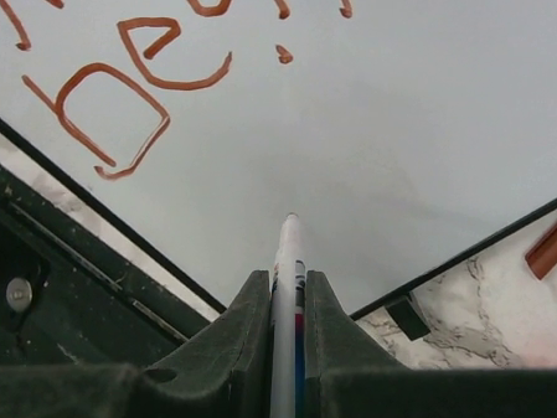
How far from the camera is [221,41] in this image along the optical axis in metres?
0.20

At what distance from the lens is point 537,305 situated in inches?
10.09

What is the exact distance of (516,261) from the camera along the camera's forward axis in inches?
10.33

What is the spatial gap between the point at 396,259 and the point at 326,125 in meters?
0.09

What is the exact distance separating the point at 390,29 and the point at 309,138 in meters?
0.06

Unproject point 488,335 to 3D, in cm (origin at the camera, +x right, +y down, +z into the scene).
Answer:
(11.9, 7.2, 26.7)

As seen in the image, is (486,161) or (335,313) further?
(486,161)

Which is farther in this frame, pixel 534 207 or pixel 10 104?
pixel 534 207

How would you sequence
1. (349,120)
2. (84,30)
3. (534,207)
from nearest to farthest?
(84,30) < (349,120) < (534,207)

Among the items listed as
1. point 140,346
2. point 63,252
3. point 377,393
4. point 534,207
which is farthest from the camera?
point 63,252

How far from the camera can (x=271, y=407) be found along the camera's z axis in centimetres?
9.8

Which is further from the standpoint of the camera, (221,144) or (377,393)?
(221,144)

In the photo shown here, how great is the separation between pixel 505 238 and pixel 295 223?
14.4 centimetres

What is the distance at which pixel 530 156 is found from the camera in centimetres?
22.5

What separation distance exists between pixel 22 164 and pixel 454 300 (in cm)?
37.7

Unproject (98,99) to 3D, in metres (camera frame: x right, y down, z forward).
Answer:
(-0.075, -0.046, 0.209)

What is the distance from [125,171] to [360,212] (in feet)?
0.37

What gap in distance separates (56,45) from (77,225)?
240 millimetres

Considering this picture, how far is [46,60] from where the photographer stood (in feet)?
0.66

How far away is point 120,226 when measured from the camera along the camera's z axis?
244 millimetres

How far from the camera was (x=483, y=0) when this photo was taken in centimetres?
18.8

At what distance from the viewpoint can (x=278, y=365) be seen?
107 mm

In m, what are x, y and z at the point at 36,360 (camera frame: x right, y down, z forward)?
(-0.200, 0.126, 0.413)
